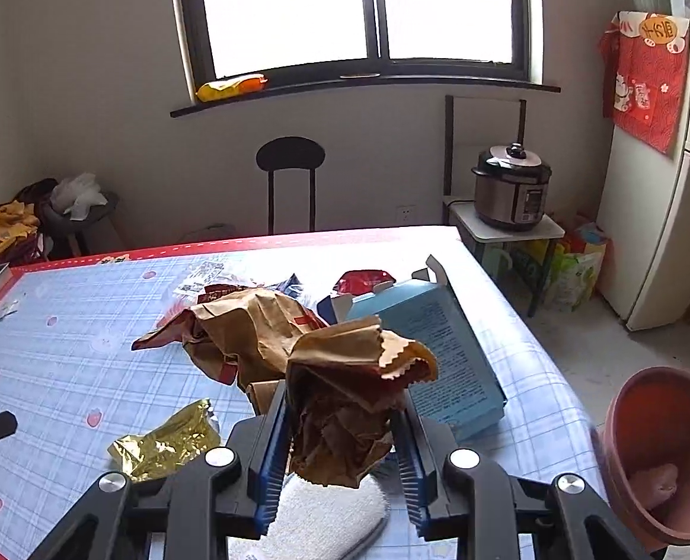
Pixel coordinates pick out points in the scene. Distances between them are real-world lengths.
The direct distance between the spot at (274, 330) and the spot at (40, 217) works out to 1435mm.
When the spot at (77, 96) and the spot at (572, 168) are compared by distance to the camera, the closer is the spot at (77, 96).
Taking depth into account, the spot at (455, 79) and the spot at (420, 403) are 1339mm apart.
